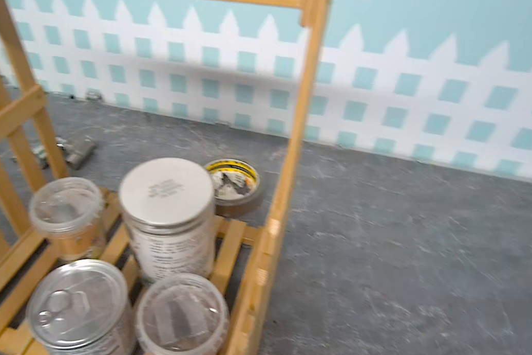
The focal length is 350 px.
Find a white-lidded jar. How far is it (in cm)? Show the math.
Location: (166, 189)
Edges: (126, 222), (213, 214)
Size in pixels = √((213 - 126)² + (222 - 214)²) = 87 px
Actual size ≈ 7.5 cm
Distance from the camera = focal length × actual size / size in pixels = 350 × 7.5 / 87 = 30.2 cm
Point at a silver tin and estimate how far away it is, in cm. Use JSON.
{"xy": [80, 317], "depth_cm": 27.1}
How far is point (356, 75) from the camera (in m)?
0.529
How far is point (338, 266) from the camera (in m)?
0.405
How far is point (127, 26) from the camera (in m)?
0.582
